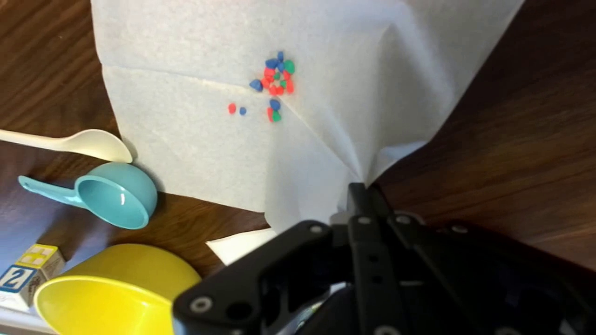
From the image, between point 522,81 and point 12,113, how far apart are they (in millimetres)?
378

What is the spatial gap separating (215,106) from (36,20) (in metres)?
0.13

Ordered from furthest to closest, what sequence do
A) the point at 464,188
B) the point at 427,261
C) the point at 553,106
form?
the point at 464,188, the point at 553,106, the point at 427,261

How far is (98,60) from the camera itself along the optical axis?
9.40 inches

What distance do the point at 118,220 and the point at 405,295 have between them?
0.916ft

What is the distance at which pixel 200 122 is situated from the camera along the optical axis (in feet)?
0.85

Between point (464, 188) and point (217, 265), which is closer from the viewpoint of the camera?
point (464, 188)

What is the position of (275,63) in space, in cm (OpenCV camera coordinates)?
(-1.6, -6.8, 22.1)

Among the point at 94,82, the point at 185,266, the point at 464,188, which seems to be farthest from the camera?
the point at 185,266

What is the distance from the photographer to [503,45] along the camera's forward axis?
0.20 metres

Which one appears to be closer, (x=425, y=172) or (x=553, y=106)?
(x=553, y=106)

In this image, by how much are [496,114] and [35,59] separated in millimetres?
323

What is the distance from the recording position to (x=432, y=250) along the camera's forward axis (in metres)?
0.10

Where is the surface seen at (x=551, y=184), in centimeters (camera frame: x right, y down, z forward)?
(18.9, 1.2, 25.7)

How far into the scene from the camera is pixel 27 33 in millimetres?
233

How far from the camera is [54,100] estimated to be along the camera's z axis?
0.26 metres

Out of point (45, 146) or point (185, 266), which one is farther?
point (185, 266)

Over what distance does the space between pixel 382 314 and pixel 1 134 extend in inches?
13.69

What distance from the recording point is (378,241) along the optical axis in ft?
0.36

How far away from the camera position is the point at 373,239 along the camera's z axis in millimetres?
111

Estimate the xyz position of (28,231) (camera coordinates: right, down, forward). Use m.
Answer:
(-0.300, 0.070, 0.377)

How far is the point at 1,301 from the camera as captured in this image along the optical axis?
13.56 inches

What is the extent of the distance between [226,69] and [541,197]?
0.26m
